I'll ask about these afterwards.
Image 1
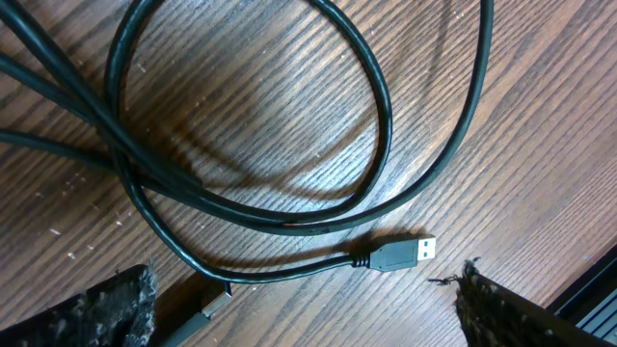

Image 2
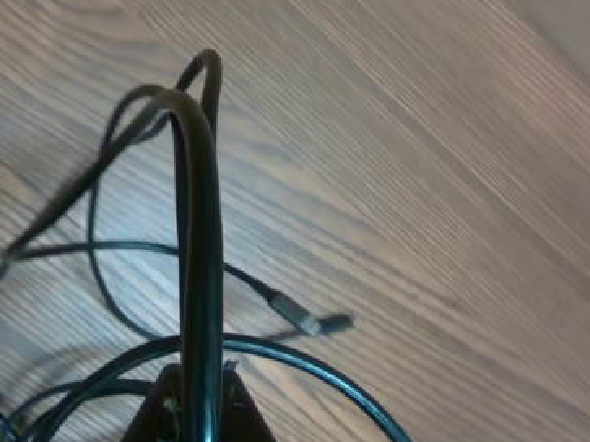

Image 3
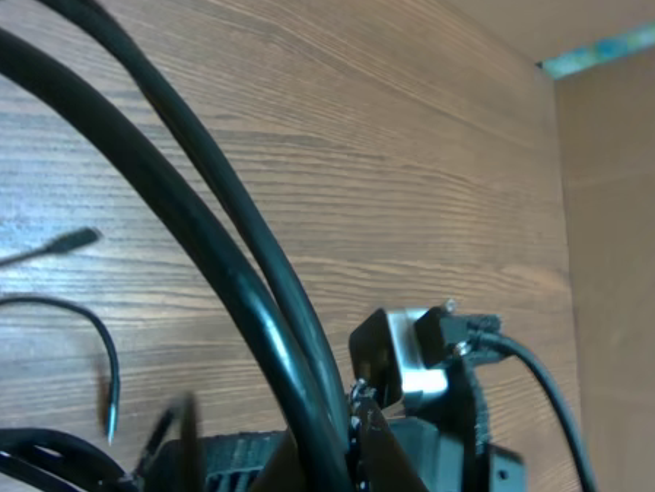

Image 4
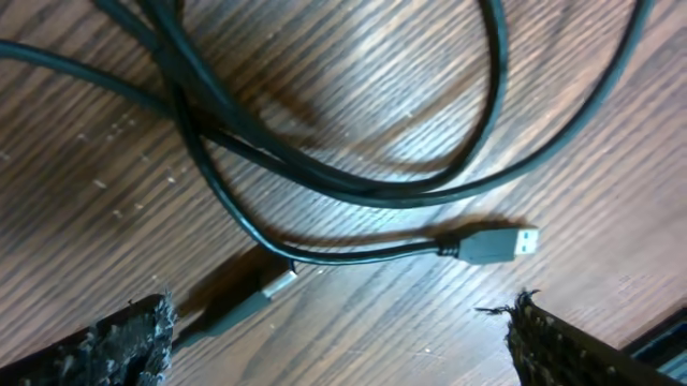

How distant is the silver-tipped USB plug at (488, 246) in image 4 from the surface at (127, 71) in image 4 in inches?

Roughly 5.6 in in a straight line.

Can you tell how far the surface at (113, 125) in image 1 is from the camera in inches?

It's about 3.3 in away.

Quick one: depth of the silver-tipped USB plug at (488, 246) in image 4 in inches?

Its depth is about 5.7 in.

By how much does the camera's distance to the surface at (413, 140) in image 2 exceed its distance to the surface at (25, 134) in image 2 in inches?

Close to 5.5 in.

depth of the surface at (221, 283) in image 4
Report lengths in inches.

Looks like 5.2 in.

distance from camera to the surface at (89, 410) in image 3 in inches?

The depth is 12.5 in.

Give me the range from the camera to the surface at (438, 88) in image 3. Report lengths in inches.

Close to 24.9 in.

